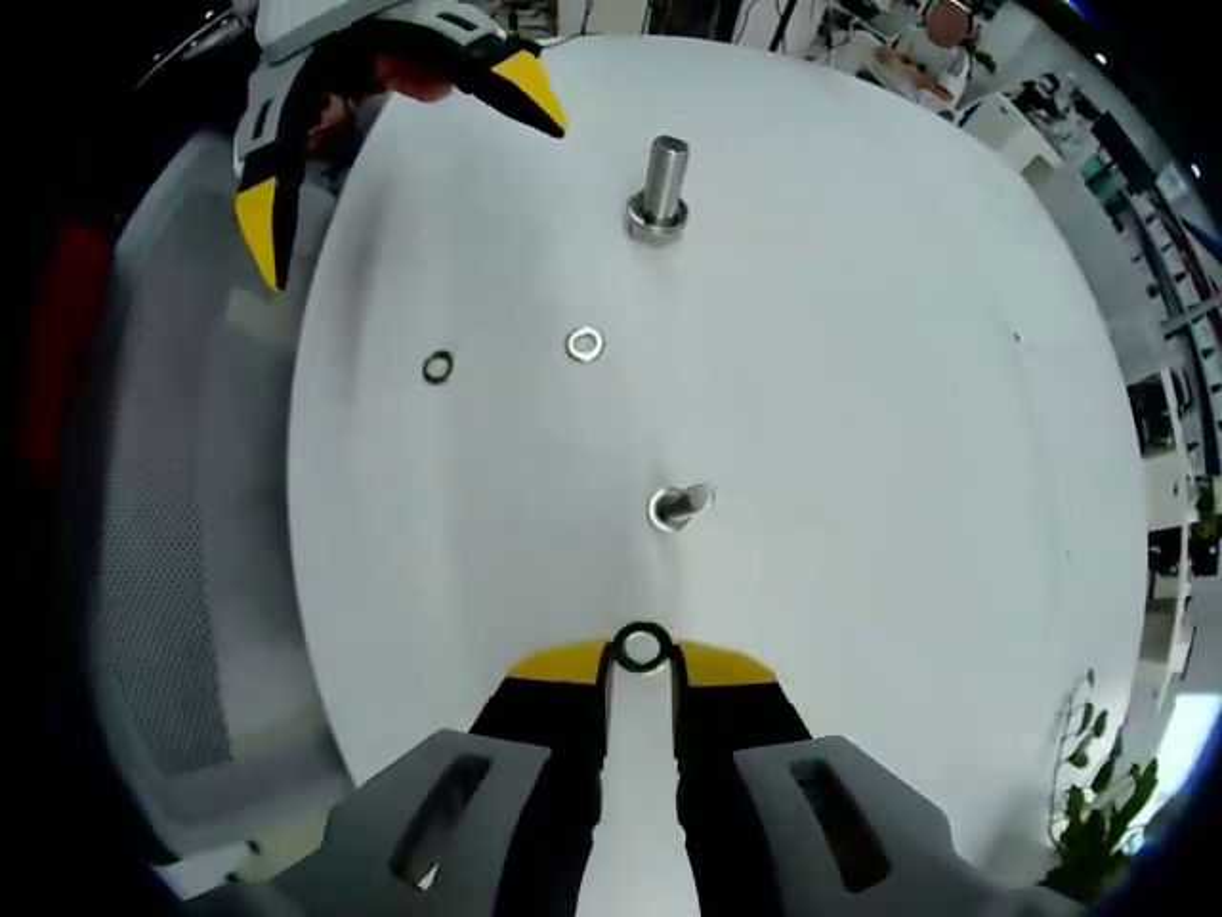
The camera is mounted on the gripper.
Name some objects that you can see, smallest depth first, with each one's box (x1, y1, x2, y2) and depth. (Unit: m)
1. silver metal washer: [622, 632, 666, 676]; 0.131 m
2. silver metal bolt: [647, 483, 716, 533]; 0.179 m
3. silver metal bolt: [626, 136, 689, 245]; 0.198 m
4. silver metal washer: [565, 327, 605, 363]; 0.201 m

